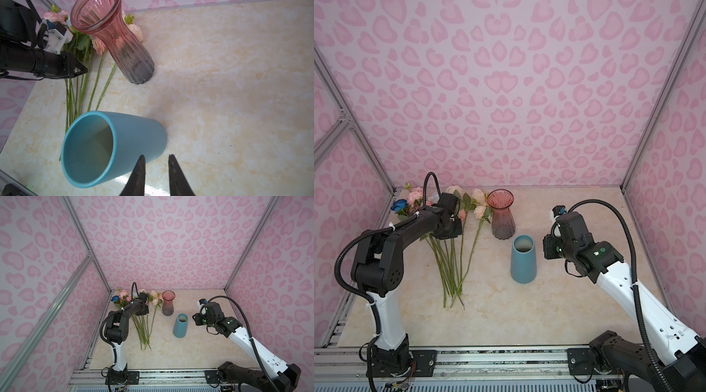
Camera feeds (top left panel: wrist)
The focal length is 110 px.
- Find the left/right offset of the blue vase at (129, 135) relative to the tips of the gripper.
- Left 3.0 cm
